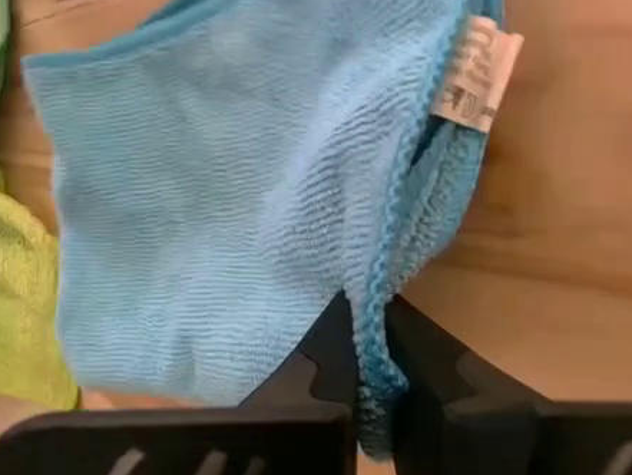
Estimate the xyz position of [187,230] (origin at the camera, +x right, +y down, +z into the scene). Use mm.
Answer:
(-47, -3, 170)

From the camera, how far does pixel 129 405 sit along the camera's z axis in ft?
0.77

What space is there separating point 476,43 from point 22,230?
0.26 meters

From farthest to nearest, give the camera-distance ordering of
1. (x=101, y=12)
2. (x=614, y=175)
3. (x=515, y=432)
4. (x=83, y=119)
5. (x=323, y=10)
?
(x=101, y=12) > (x=83, y=119) > (x=323, y=10) > (x=614, y=175) > (x=515, y=432)

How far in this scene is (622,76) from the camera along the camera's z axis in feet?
0.34

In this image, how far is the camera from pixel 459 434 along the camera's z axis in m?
0.05

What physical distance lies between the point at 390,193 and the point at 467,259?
0.04 meters

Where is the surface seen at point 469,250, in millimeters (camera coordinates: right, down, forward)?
(42, 4, 127)

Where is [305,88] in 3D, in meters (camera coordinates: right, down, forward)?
(-0.003, -0.045, 0.139)

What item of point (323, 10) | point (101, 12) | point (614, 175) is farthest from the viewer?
point (101, 12)

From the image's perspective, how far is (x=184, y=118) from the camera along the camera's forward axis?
0.16 m

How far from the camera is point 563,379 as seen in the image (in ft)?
0.38

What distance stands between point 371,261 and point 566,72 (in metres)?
0.07

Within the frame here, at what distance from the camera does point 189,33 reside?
0.16 m

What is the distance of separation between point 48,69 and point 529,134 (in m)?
0.17

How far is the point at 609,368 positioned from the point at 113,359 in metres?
0.16

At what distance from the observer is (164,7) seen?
0.16 m

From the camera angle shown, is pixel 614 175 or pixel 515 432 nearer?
pixel 515 432

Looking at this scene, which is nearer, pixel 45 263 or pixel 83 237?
pixel 83 237

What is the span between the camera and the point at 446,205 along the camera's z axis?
0.11 metres

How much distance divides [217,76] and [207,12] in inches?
0.82

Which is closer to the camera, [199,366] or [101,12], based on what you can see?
[199,366]

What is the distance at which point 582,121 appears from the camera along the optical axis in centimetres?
10.9
